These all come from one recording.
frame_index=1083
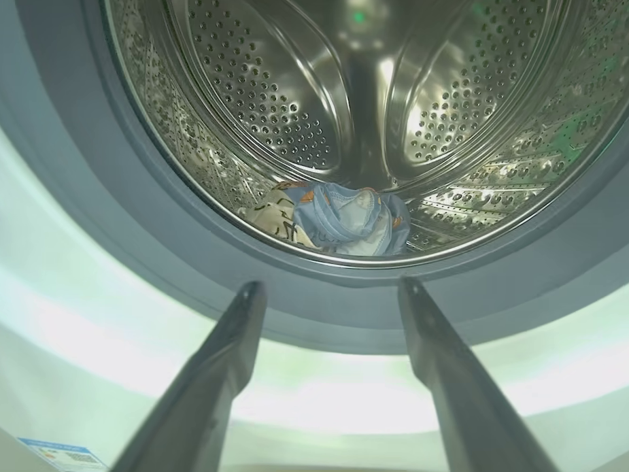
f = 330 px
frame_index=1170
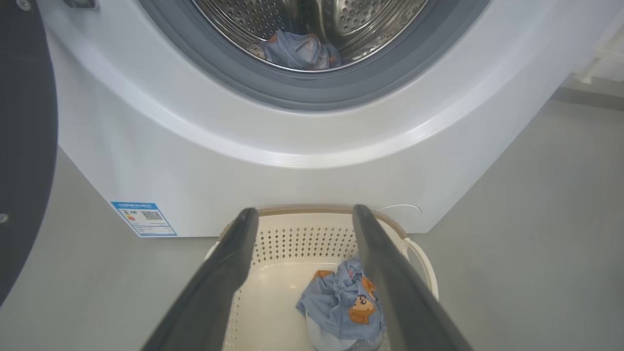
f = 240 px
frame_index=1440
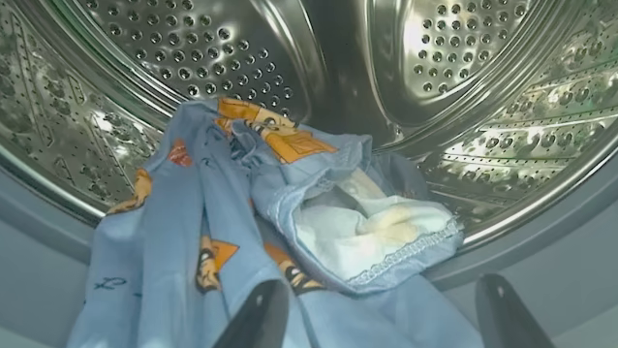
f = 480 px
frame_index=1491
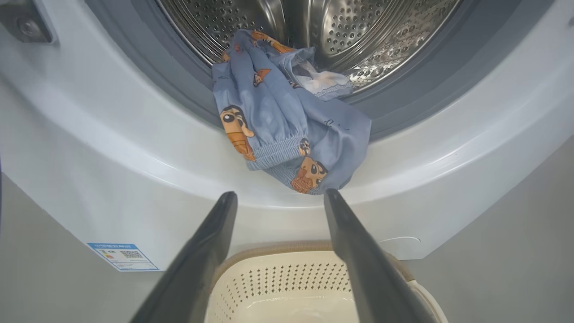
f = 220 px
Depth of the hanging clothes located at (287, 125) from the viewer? Roughly 165 mm
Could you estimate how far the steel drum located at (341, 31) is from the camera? Roughly 467 mm
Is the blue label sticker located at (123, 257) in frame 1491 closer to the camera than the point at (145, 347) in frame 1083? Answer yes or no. No
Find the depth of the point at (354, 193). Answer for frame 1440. Roughly 236 mm
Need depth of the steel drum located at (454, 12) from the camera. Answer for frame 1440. Roughly 437 mm
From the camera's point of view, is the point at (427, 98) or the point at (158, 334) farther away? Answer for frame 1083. The point at (427, 98)
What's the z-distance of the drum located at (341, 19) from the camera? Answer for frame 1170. Roughly 518 mm
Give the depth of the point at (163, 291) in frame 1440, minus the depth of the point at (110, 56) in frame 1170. -55 mm
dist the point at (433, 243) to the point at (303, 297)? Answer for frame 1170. Roughly 283 mm
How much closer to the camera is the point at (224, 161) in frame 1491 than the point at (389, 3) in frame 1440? 198 mm
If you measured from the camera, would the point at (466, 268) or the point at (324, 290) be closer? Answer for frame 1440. The point at (324, 290)
